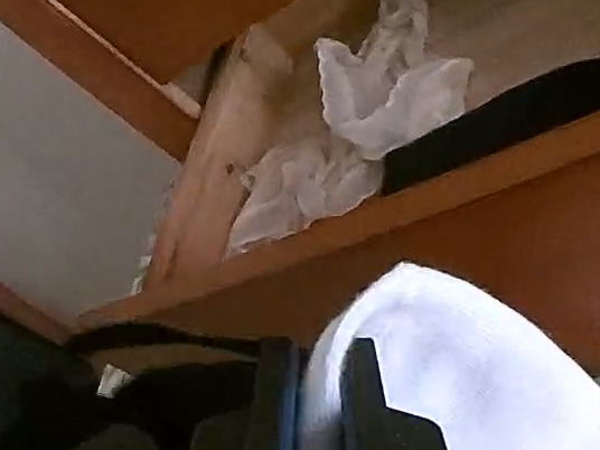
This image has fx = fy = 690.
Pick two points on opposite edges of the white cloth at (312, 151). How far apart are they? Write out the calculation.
Real size ≈ 18.0 cm
Opposite edges: (231, 230), (426, 42)
Size in the image = √((426 - 231)² + (230 - 42)²) = 271 px
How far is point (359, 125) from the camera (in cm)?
38.0
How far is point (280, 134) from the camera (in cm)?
52.1
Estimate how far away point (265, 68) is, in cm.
55.0
